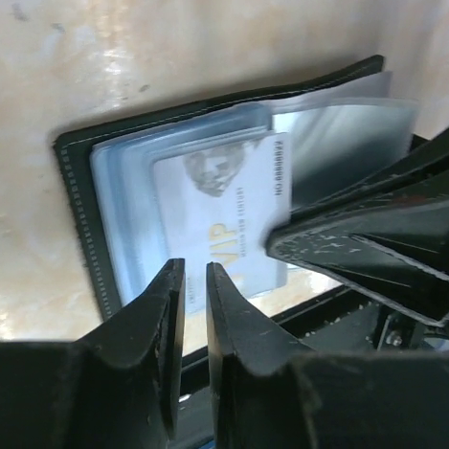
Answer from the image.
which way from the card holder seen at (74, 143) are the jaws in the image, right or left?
Right.
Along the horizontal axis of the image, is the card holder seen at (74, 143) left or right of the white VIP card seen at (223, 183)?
Left.
